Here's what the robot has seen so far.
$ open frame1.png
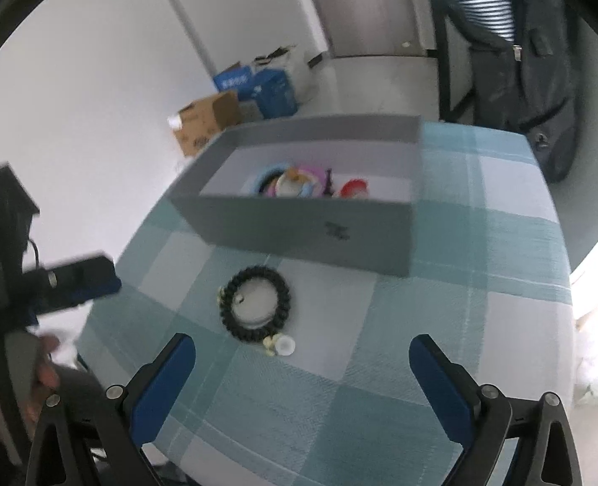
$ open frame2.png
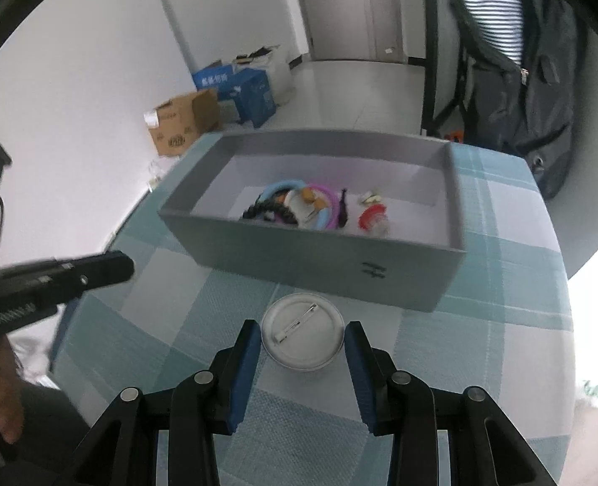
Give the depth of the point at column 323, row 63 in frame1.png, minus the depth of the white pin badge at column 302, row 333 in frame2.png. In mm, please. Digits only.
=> 1768
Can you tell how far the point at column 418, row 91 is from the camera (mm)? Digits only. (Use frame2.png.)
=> 1272
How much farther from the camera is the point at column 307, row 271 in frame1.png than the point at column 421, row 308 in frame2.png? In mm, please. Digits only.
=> 38
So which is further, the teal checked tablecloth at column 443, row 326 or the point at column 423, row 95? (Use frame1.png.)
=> point at column 423, row 95
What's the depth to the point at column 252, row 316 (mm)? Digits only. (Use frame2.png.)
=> 162
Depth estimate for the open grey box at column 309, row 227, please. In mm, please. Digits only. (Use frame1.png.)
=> 146
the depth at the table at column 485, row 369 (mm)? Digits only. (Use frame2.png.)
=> 107
